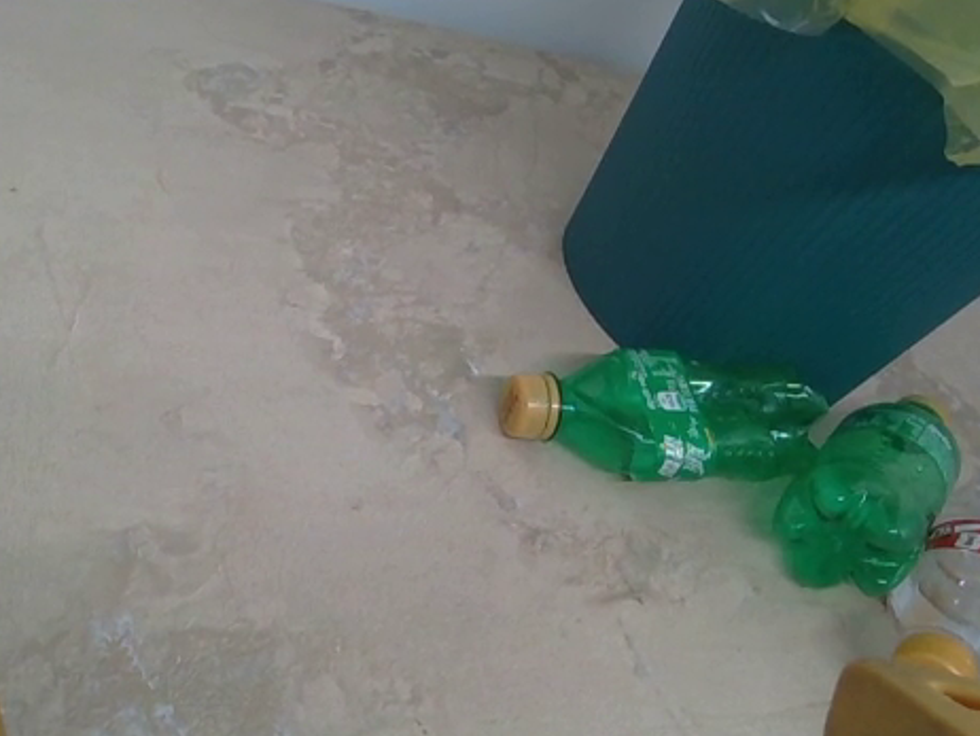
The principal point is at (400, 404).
[request] If the camera's axes are x right, y down, z forward, what are the coordinates of the green bottle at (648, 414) relative to the camera, in metres?
[reply] 0.114, 0.005, 0.380
